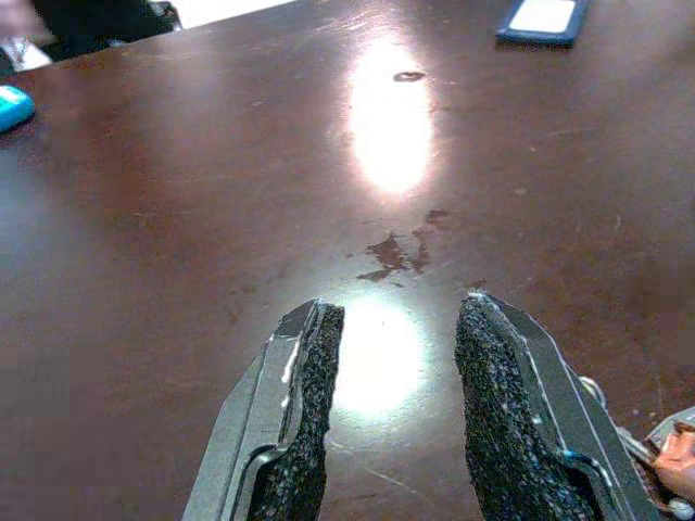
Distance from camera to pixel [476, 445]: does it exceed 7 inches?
nope
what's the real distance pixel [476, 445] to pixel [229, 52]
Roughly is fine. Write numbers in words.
nineteen inches
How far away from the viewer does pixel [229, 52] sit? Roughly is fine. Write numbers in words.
eighteen inches
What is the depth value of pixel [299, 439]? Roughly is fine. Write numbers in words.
three inches
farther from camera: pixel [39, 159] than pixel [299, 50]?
nope
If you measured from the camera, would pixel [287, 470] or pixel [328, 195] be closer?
pixel [287, 470]
